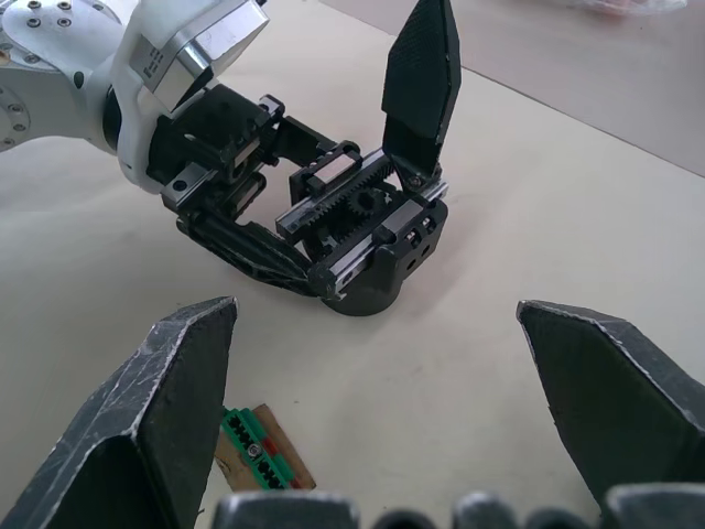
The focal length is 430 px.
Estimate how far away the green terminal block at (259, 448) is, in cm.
16.1
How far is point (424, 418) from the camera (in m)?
0.183
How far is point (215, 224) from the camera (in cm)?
18.6
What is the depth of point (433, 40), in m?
0.140
